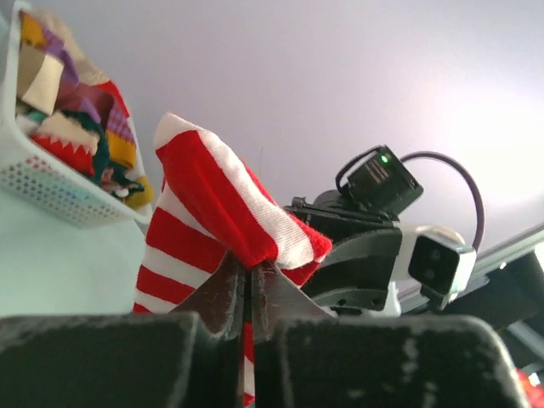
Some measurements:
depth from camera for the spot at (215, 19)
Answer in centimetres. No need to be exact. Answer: 75
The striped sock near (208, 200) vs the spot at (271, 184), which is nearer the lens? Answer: striped sock near (208, 200)
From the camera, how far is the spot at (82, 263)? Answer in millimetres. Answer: 536
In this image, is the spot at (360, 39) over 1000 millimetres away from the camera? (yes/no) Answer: No.
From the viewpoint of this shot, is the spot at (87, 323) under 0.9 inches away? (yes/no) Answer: No.
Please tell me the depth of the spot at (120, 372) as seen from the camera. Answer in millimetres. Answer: 31
